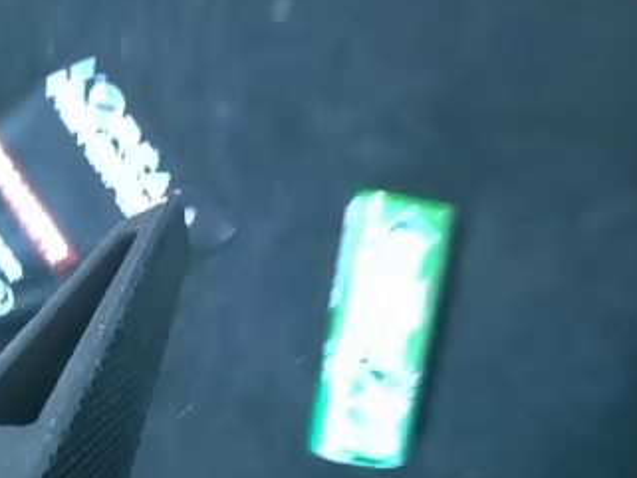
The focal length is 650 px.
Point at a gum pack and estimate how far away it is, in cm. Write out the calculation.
Position in the image: (383, 326)
Opposite edges: (356, 464), (404, 195)
Size in the image = √((404 - 356)² + (464 - 195)²) = 273 px
True size ≈ 8.5 cm
Distance from the camera = focal length · true size / size in the image = 650 · 8.5 / 273 = 20.2 cm
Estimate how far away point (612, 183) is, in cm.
20.3
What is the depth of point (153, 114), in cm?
20.7
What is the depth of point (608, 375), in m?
0.212
